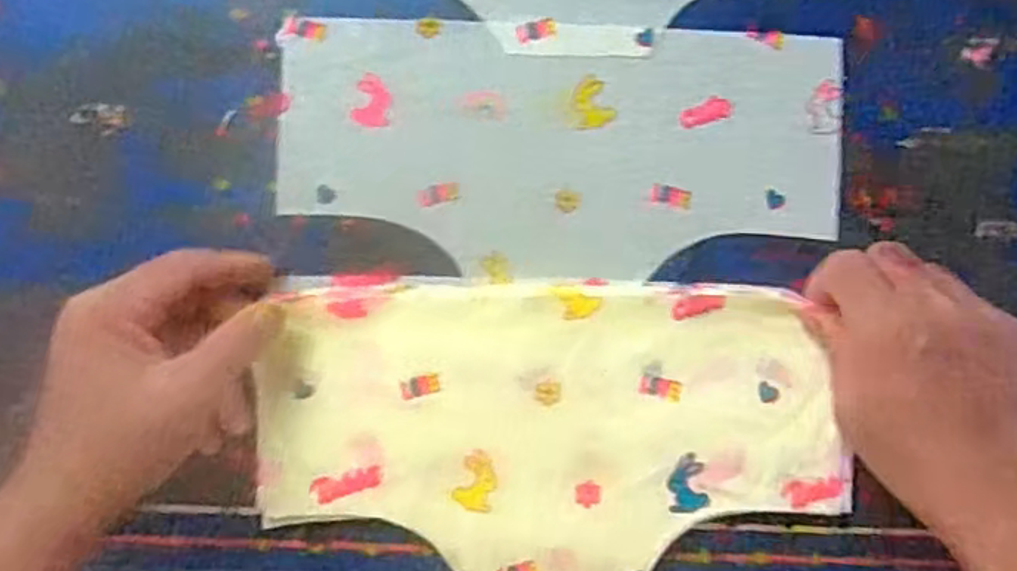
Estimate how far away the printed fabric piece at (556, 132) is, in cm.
48.0
